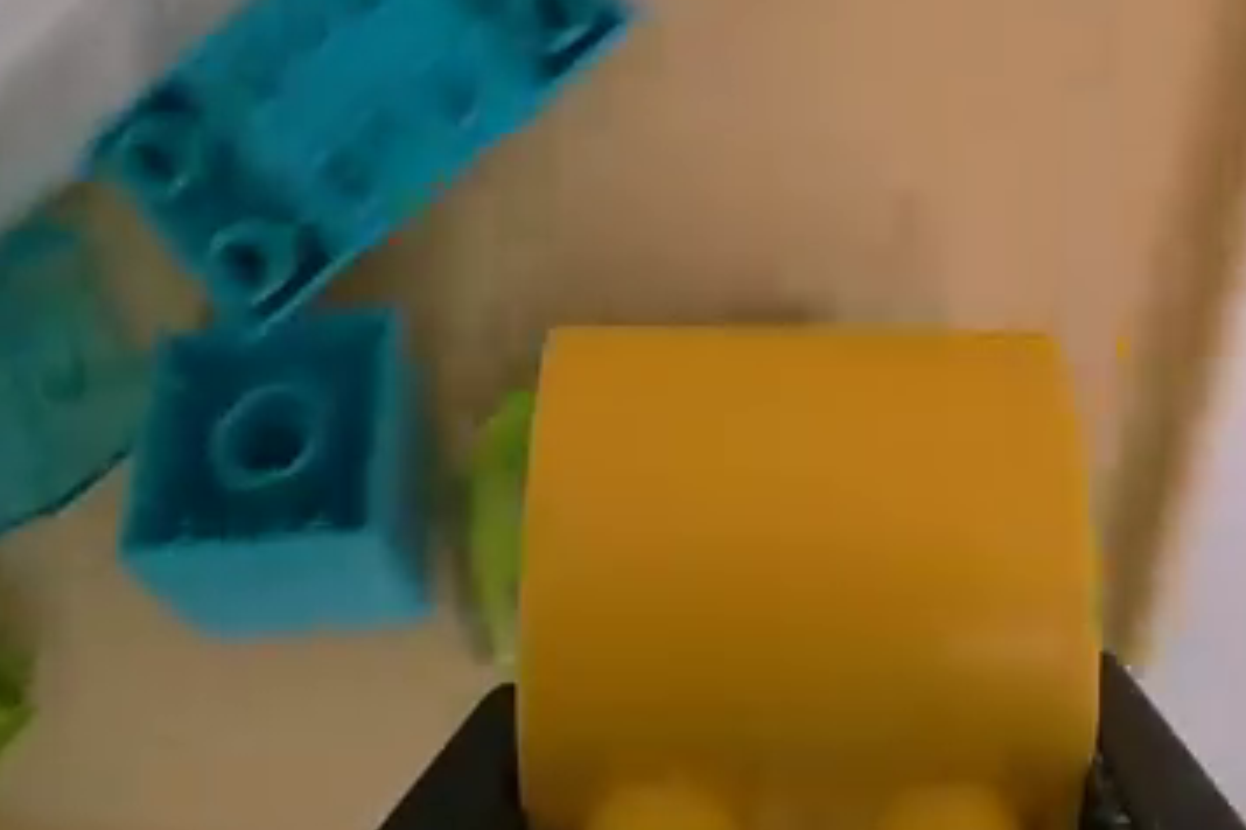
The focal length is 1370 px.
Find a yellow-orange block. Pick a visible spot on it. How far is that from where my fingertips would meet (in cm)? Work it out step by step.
Where the fingertips would meet: at (761, 754), depth: about 9.5 cm
Yellow-orange block: at (813, 551), depth: about 7.7 cm
Forward = object depth - fingertip depth = 7.7 - 9.5 = -1.8 cm
Right of the fingertips: about 0.3 cm
Down from the fingertips: about -1.8 cm
Distance = sqrt(forward^2 + right^2 + down^2) = sqrt((-1.8)^2 + 0.3^2 + (-1.8)^2) = 2.6 cm
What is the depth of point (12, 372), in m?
0.163
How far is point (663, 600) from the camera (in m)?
0.076
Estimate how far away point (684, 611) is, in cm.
7.6
